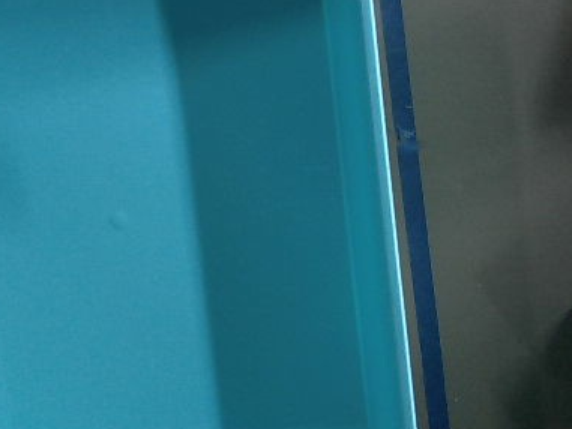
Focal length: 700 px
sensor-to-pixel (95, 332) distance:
35 centimetres
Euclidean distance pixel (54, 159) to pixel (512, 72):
22 centimetres
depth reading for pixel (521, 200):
34 centimetres
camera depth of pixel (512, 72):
33 centimetres
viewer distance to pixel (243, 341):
35 centimetres
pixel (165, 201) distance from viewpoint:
34 centimetres
